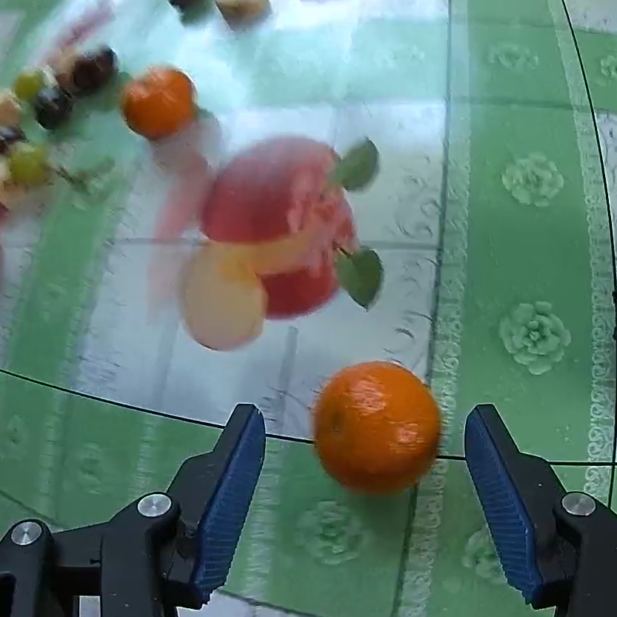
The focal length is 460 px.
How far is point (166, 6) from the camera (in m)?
0.248
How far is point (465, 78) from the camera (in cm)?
17.6
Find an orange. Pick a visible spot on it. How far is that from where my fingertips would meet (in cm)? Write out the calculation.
Where the fingertips would meet: at (360, 425), depth ≈ 12.9 cm
Orange: at (375, 417), depth ≈ 10.7 cm
Forward = object depth − fingertip depth = 10.7 − 12.9 = -2.2 cm
Right of the fingertips ≈ 0.3 cm
Down from the fingertips ≈ -0.8 cm
Total distance = √(forward² + right² + down²) = √((-2.2)² + 0.3² + (-0.8)²) = 2.4 cm
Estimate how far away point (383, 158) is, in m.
0.170
